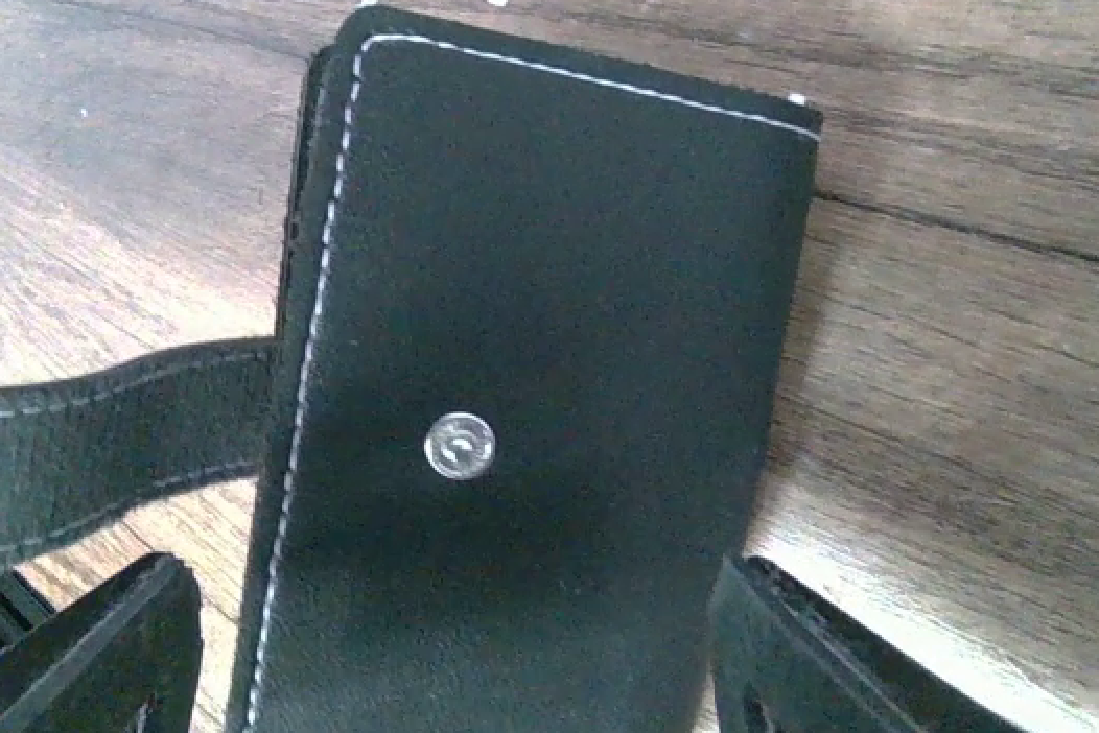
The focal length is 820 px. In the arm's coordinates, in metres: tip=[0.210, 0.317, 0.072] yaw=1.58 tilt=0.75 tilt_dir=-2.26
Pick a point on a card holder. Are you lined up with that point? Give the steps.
Card holder: pixel (542, 239)
Where the gripper would land if lowered straight down: (503, 583)
Error right in the picture ≈ 0.005 m
Error up in the picture ≈ 0.043 m
Picture right, in the arm's axes = (cos(yaw), sin(yaw)) = (cos(1.58), sin(1.58)) = (-0.009, 1.000)
Picture up, in the arm's axes = (-sin(yaw), cos(yaw)) = (-1.000, -0.009)
Move = error right · picture right + error up · picture up = 0.005 · (-0.009, 1.000) + 0.043 · (-1.000, -0.009) = (-0.043, 0.005) m
New position = tip + move = (0.210, 0.317) + (-0.043, 0.005) = (0.167, 0.322) m
Distance to move = √((-0.043)² + 0.005²) = 0.043 m
Lined up (within 0.02 m)? 0.043 ≥ 0.02, so no
